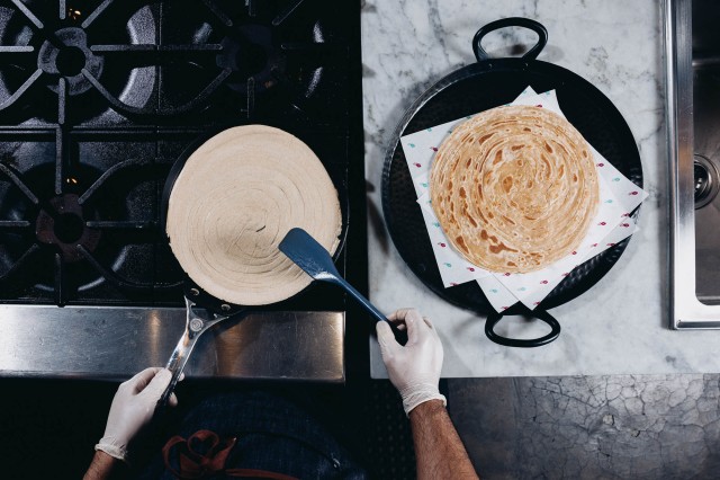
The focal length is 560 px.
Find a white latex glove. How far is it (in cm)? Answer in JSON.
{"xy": [412, 358], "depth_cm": 84.2}
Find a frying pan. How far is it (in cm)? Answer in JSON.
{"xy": [482, 98], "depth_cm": 86.3}
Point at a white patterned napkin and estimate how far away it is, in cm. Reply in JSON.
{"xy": [542, 278], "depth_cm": 85.9}
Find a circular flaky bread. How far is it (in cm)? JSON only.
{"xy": [249, 213], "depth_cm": 74.9}
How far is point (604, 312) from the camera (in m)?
0.900
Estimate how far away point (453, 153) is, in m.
0.858
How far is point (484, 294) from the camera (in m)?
0.868
